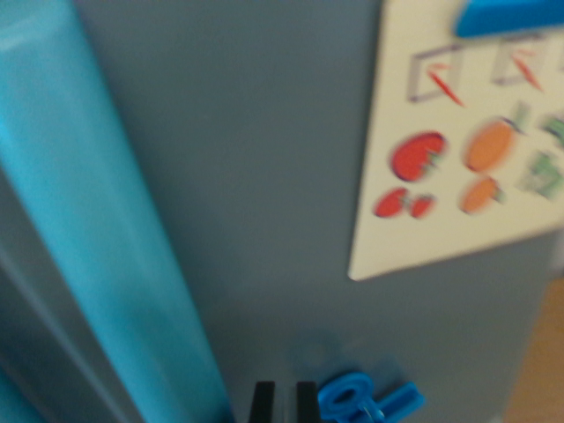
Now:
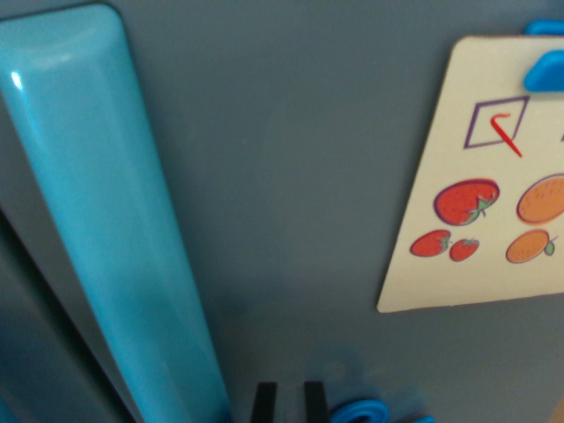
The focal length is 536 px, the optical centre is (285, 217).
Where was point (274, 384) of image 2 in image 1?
on the gripper
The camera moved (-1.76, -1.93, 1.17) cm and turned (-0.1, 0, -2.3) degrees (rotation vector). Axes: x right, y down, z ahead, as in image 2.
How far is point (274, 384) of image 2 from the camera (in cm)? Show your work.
Same point in image 1: it moves with the camera, so can't triangulate
Depth: about 14.4 cm
